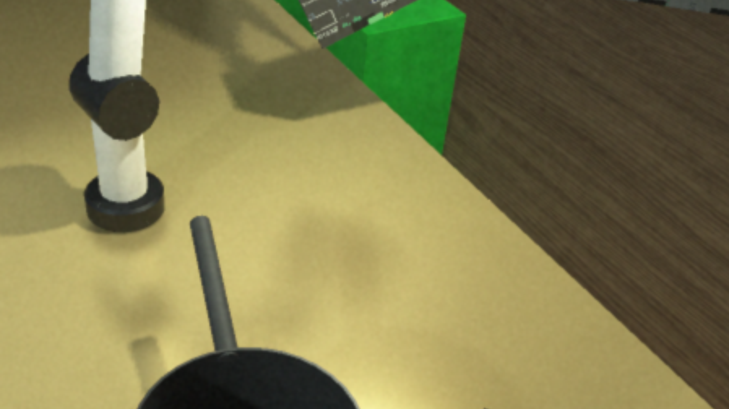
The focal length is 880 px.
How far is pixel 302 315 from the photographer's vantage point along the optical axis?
1004mm

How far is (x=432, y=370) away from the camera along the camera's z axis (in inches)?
37.60

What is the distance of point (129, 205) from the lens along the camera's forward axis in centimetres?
108.3

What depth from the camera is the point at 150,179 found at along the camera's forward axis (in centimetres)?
113.1

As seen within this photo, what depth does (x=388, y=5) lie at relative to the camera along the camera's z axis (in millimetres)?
1179

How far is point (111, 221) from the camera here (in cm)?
107.8

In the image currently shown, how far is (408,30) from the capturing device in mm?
2283

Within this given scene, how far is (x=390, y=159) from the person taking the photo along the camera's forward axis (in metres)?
1.27

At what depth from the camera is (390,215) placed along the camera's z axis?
117.0 centimetres
